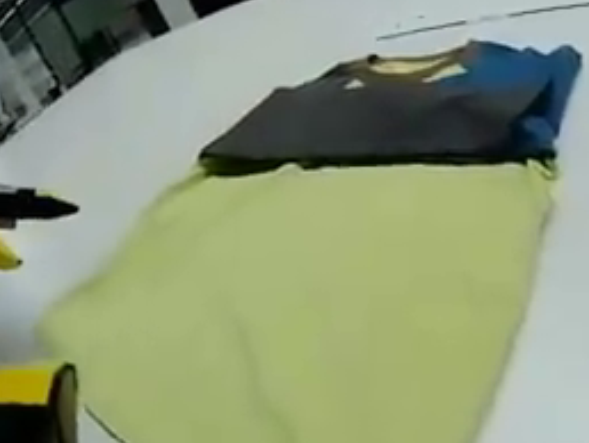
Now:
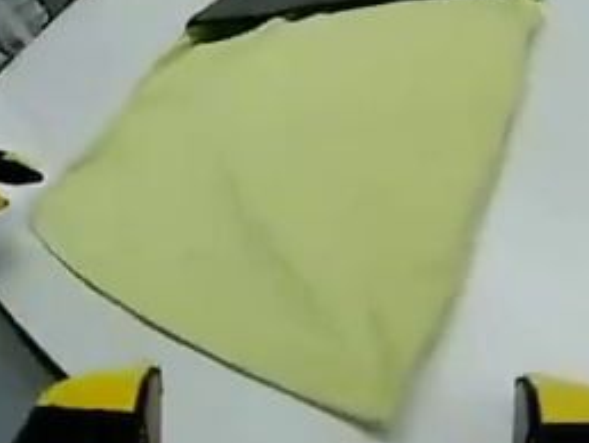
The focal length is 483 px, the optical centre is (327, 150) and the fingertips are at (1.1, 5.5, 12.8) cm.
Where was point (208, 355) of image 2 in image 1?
out of view
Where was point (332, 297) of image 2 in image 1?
out of view
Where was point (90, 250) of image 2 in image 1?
[100, 383]
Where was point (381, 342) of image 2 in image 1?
out of view
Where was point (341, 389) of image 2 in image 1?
out of view
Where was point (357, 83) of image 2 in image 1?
[371, 259]
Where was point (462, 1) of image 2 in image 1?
[476, 172]
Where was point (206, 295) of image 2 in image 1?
out of view
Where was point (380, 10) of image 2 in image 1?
[394, 170]
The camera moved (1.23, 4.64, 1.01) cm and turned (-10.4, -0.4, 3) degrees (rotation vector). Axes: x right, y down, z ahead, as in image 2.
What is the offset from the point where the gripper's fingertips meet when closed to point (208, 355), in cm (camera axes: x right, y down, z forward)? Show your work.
Match in image 1: out of view, so can't triangulate
Estimated depth ≈ 17.6 cm
Right of the camera ≈ -4.7 cm
Down from the camera ≈ 8.1 cm
From the fingertips = (right, down, depth) - fingertips = (-4.7, 8.1, 17.6) - (1.1, 5.5, 12.8) = (-5.8, 2.6, 4.8) cm
Is that point where the fingertips would close? no
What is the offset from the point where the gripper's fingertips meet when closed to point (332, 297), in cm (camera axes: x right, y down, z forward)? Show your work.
Match in image 1: out of view, so can't triangulate
Estimated depth ≈ 16.8 cm
Right of the camera ≈ 0.2 cm
Down from the camera ≈ 5.3 cm
From the fingertips = (right, down, depth) - fingertips = (0.2, 5.3, 16.8) - (1.1, 5.5, 12.8) = (-0.9, -0.2, 4.0) cm
Is that point where the fingertips would close? no
